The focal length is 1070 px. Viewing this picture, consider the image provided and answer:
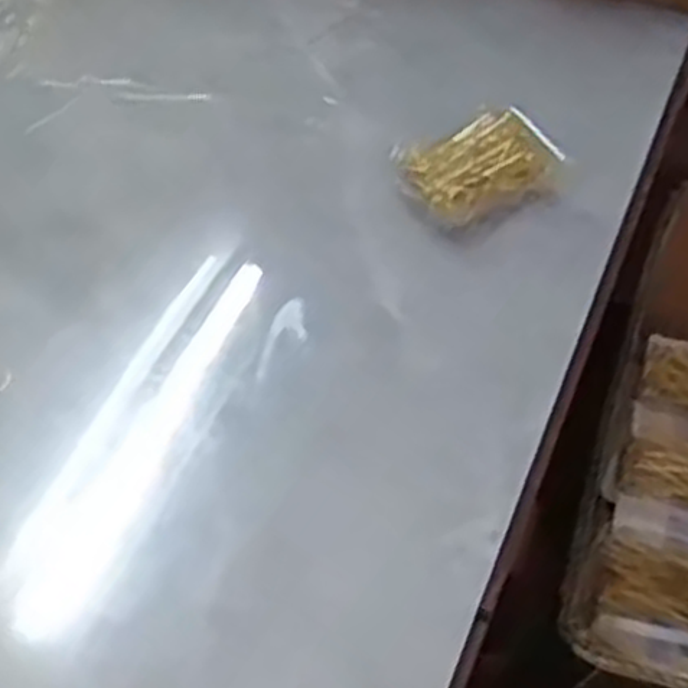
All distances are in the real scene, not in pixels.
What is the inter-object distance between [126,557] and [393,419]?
0.438 ft

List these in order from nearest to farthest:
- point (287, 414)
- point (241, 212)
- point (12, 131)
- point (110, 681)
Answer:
point (110, 681)
point (287, 414)
point (241, 212)
point (12, 131)

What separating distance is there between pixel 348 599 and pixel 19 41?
432mm

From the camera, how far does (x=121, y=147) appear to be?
576mm

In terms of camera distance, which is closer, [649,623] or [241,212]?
[241,212]

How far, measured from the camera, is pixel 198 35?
680 millimetres

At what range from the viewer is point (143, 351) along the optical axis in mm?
498

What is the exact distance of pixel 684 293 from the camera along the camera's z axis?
0.756 meters

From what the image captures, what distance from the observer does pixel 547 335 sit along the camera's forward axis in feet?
1.659

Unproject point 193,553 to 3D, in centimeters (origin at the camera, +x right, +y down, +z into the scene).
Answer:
(-6.2, 8.6, 43.1)

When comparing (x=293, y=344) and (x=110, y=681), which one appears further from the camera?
(x=293, y=344)

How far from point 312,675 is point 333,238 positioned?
0.742ft

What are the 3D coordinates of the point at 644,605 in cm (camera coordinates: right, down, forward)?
(17.4, 15.3, 62.3)

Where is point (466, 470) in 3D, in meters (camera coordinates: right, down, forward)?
(0.052, 0.055, 0.458)

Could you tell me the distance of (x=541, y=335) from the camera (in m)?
0.507

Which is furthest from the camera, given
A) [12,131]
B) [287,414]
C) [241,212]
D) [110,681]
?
[12,131]

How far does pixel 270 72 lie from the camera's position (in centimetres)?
66.9

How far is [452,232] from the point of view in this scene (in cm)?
54.6

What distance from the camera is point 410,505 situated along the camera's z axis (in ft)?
1.476

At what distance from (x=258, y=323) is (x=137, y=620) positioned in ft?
0.516

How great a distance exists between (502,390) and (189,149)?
210mm

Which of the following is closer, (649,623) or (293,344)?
(293,344)

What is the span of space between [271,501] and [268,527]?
1.2 cm
